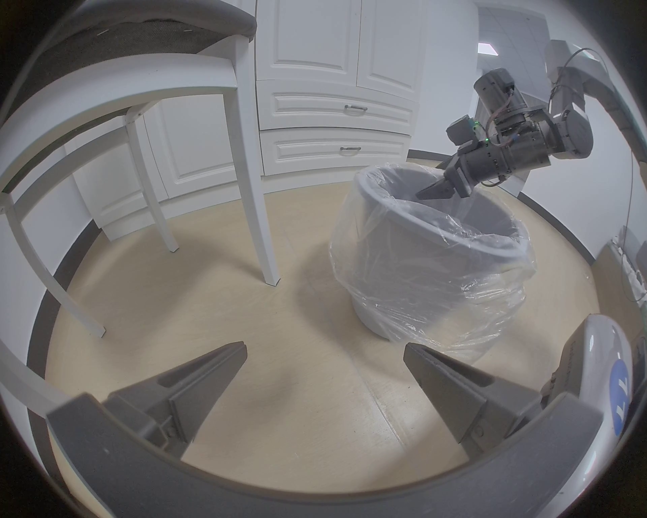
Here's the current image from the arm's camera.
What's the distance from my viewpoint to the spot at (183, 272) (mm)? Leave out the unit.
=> 387
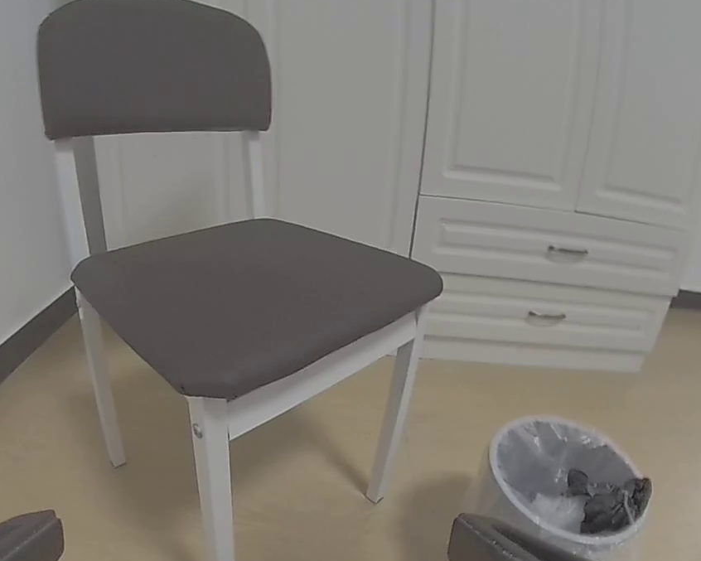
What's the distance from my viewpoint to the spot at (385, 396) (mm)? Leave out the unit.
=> 1022
